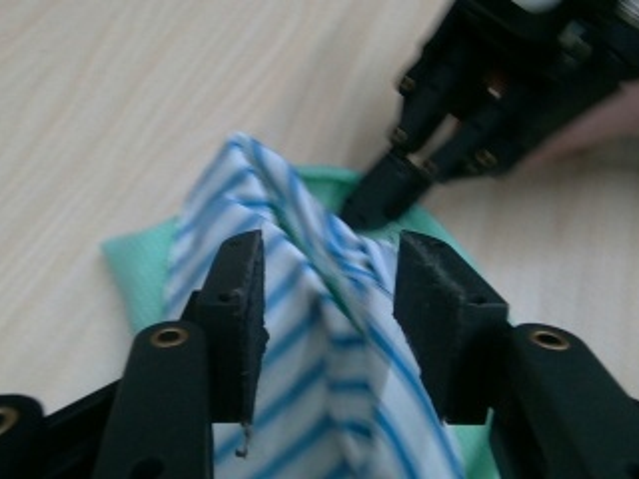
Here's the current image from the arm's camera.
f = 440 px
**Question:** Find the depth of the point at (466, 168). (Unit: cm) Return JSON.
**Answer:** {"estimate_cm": 17.8}

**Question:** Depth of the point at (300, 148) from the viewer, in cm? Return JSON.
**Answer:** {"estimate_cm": 24.4}

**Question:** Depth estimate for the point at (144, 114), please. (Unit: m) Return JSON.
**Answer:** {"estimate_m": 0.244}

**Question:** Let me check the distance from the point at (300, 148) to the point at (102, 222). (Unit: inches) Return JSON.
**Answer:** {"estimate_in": 4.4}

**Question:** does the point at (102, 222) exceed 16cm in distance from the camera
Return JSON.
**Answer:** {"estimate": true}

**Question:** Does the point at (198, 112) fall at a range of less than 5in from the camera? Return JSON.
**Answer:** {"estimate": false}

